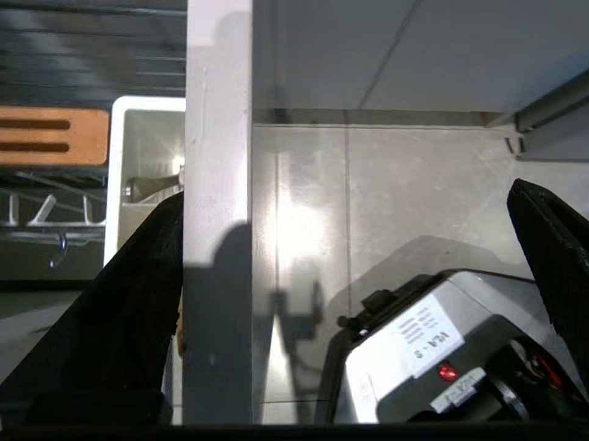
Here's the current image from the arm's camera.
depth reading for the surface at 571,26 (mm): 495
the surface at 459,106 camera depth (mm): 755
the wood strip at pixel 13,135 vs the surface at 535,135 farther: surface at 535,135
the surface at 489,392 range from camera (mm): 629
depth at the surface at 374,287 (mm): 842
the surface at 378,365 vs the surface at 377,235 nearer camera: surface at 378,365
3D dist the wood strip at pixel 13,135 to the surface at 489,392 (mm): 713
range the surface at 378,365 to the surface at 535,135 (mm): 571
